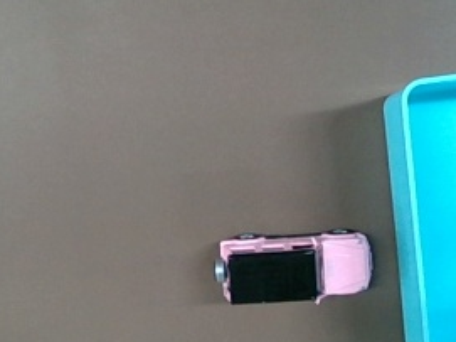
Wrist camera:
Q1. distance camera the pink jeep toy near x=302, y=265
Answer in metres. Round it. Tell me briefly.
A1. The depth of the pink jeep toy near x=302, y=265 is 0.53 m.

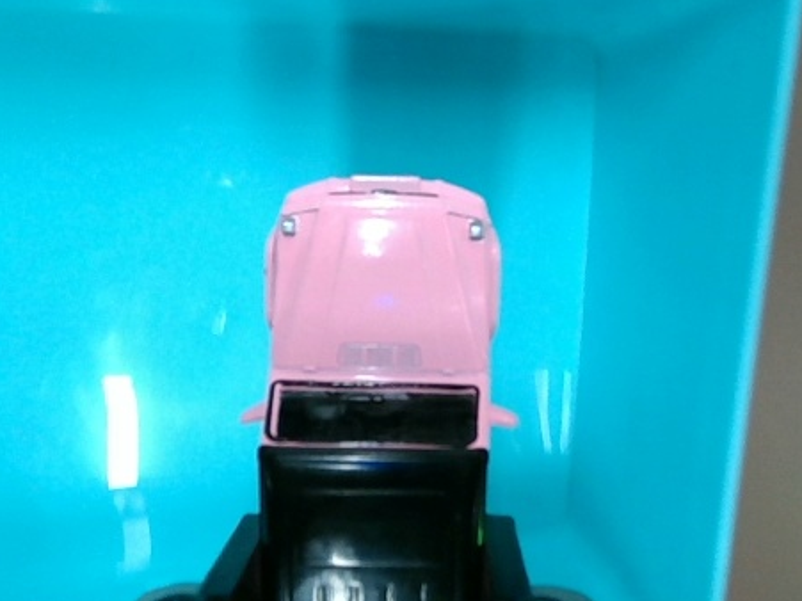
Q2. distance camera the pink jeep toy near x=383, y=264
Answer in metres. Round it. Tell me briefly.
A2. The depth of the pink jeep toy near x=383, y=264 is 0.15 m.

